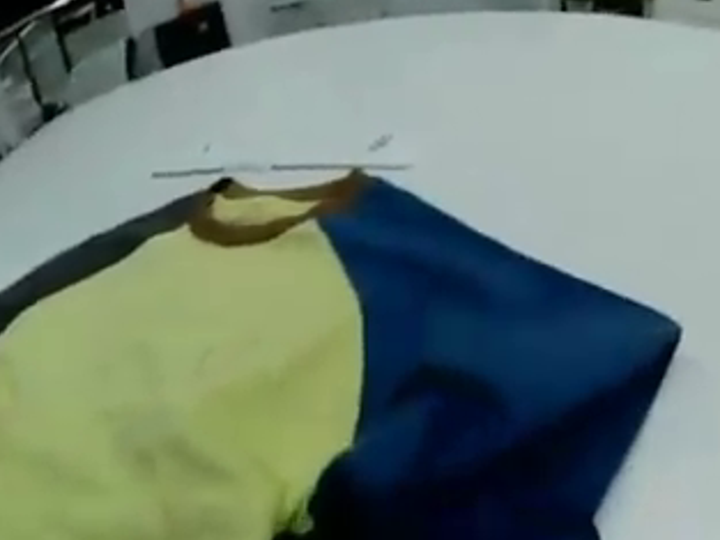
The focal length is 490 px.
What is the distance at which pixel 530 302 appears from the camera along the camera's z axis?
18.2 centimetres

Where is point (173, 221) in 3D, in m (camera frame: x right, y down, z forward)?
(-0.140, -0.039, 0.346)

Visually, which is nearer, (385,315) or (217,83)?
(385,315)

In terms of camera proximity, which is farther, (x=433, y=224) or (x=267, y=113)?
(x=267, y=113)

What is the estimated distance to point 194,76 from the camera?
869mm

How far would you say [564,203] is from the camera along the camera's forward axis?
0.24 metres

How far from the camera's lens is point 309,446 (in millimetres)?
154

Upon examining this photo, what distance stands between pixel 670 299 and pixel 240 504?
0.18 m

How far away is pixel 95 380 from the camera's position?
0.22 metres

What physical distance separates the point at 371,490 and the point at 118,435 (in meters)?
0.12

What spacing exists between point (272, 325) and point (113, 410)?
0.276 feet

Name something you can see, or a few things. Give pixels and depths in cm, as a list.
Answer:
- blue sleeve (491,375): 14.4 cm

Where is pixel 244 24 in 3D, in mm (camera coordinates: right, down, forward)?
(-747, -1411, 2532)

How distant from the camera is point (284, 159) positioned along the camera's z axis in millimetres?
379

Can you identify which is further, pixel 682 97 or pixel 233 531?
pixel 682 97

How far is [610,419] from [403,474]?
6.7cm

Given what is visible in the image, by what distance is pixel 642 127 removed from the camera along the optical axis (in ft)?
0.97

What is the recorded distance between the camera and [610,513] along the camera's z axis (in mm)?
117
